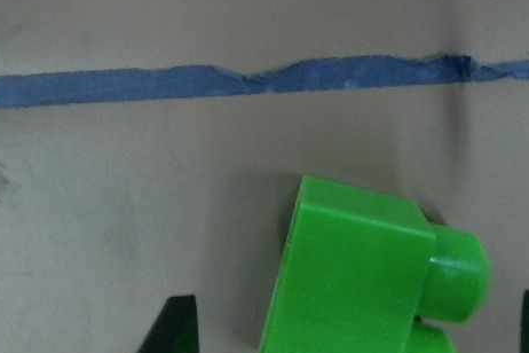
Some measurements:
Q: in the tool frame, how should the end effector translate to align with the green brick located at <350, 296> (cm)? left: 0.3 cm, up: 1.1 cm
